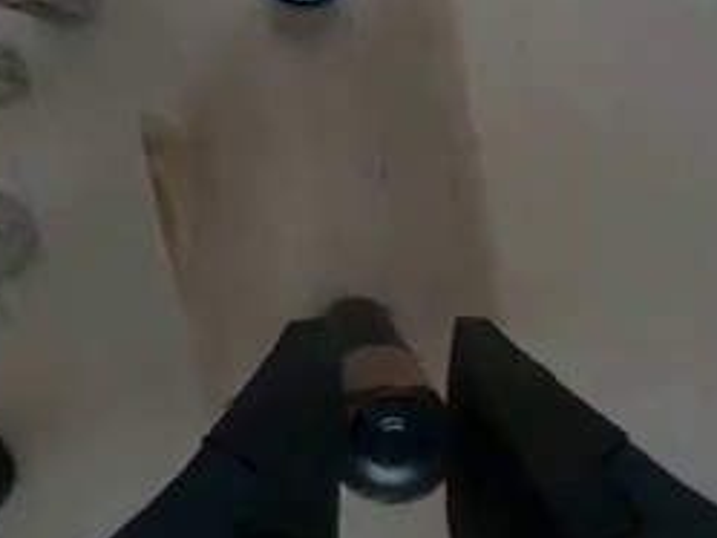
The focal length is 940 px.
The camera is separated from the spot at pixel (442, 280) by 15.0 cm.
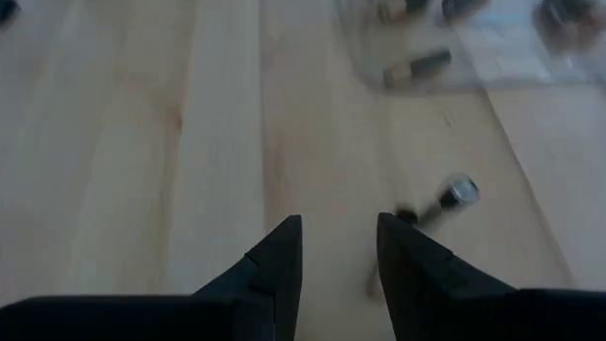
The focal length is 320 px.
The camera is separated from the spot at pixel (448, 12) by 23.6 cm.
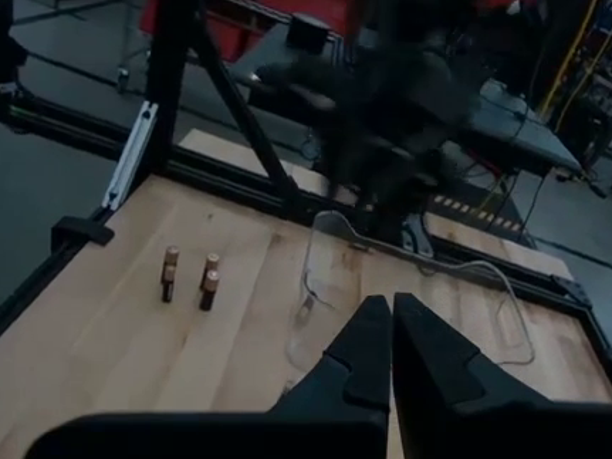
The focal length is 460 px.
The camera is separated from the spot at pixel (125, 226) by 58.4 cm.
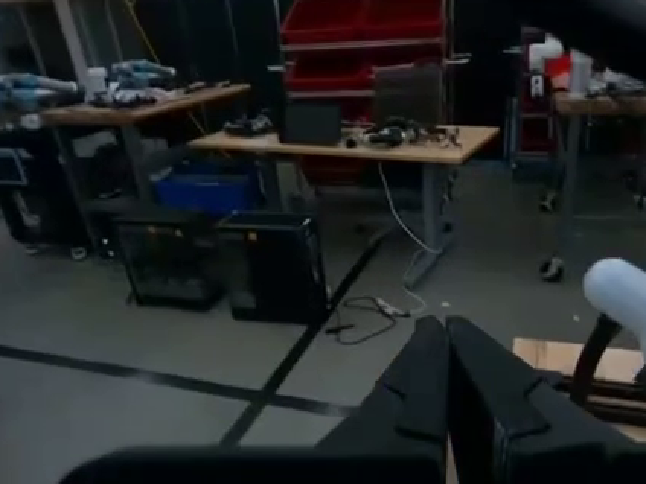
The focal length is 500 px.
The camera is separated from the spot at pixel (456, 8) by 348.5 cm.
